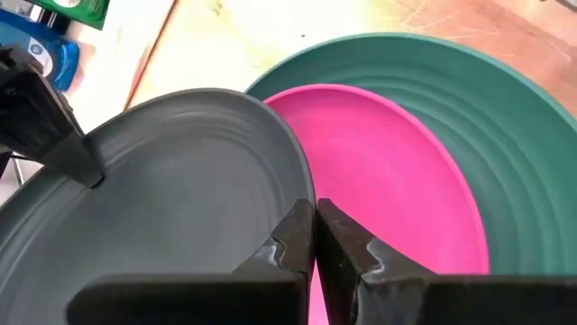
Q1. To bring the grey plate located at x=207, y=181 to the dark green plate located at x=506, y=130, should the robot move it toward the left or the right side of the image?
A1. Right

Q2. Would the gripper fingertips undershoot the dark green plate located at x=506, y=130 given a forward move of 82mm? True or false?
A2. False

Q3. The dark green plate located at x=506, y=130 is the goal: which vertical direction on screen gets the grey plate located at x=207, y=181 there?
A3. Up

